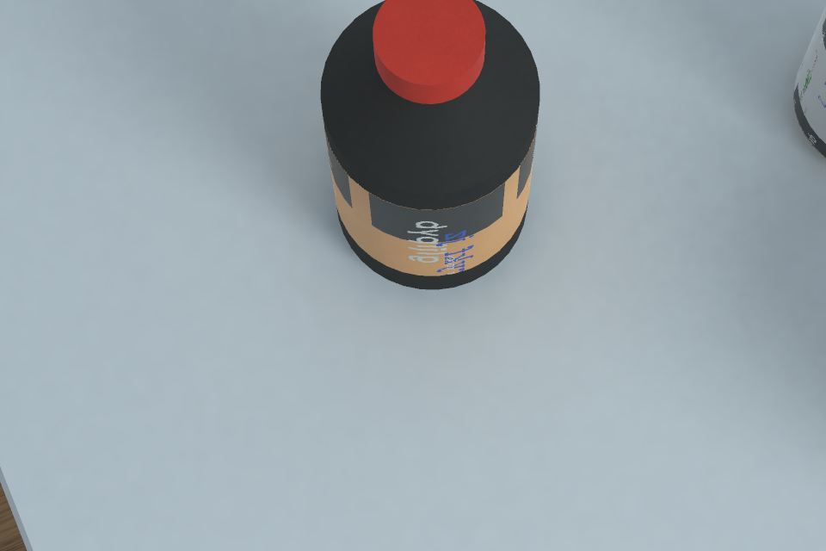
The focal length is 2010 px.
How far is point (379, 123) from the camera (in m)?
0.553
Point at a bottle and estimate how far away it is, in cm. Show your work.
Location: (430, 139)
Edge pixels: (327, 145), (534, 145)
Apparent size = 534 − 327 = 207 px
True size ≈ 5.9 cm
Depth = focal length × true size ÷ apparent size = 2010 × 5.9 ÷ 207 = 57.3 cm
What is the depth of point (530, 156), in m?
0.590
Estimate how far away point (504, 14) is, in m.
0.677
